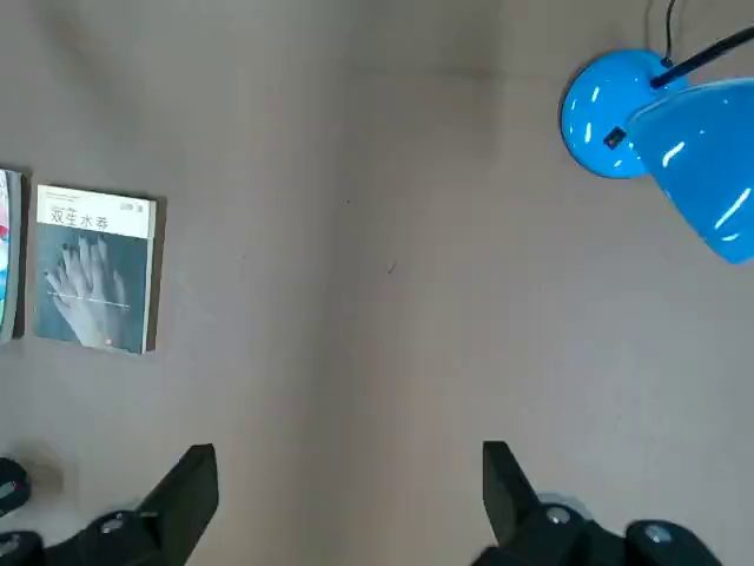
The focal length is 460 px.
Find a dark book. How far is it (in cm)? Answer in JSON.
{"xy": [96, 236], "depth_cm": 60.5}
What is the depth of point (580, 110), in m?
0.51
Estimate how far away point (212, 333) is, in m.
0.61
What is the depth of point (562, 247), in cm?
54.4
